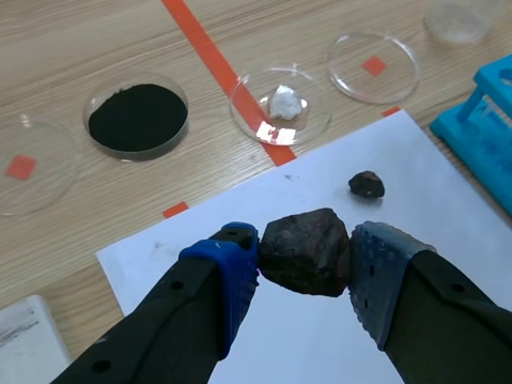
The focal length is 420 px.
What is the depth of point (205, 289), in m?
0.106
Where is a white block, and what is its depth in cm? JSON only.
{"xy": [6, 346], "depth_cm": 26.4}
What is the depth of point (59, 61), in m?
0.385
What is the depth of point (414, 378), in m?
0.111
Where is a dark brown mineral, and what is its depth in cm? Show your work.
Pixel: (304, 249)
Edge pixels: (258, 252), (351, 252)
Size in pixels = 351 - 258 = 93 px
Physical size: about 3.1 cm
Depth = focal length * physical size / size in pixels = 420 * 3.1 / 93 = 14.0 cm
